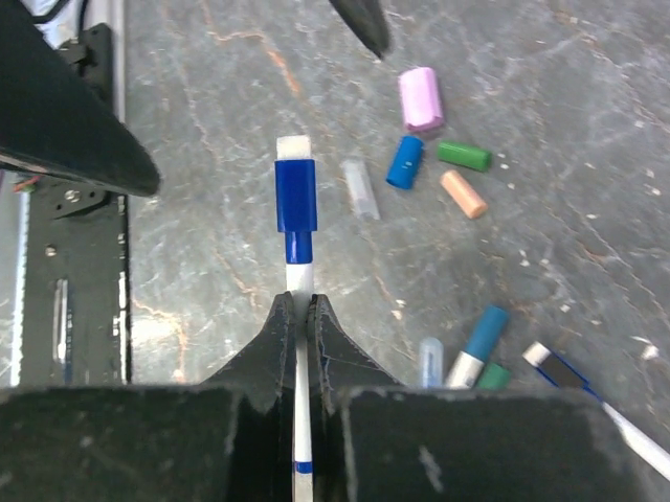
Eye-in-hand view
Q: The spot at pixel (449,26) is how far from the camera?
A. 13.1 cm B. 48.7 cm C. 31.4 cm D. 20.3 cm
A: C
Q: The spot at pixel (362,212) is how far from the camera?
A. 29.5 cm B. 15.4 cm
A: A
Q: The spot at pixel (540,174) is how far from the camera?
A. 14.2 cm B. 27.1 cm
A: B
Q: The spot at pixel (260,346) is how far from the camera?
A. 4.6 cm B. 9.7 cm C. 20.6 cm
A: B
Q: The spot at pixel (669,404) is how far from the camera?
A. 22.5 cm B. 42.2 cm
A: A
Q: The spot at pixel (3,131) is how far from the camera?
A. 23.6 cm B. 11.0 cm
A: B
